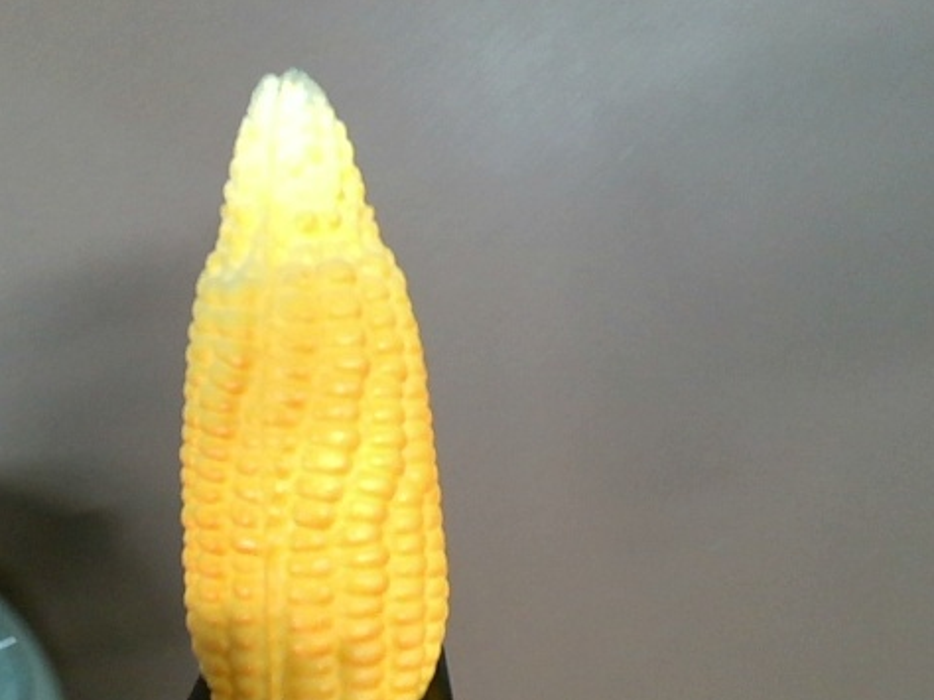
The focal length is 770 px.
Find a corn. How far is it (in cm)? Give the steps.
Pixel: (310, 488)
Endpoints: (181, 478), (435, 465)
Span in pixels = √((435 - 181)² + (478 - 465)²) = 254 px
Physical span ≈ 4.2 cm
Depth = focal length · physical span / span in pixels = 770 · 4.2 / 254 = 12.7 cm
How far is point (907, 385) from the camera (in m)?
0.39
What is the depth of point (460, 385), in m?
0.38
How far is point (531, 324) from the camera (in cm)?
36.9
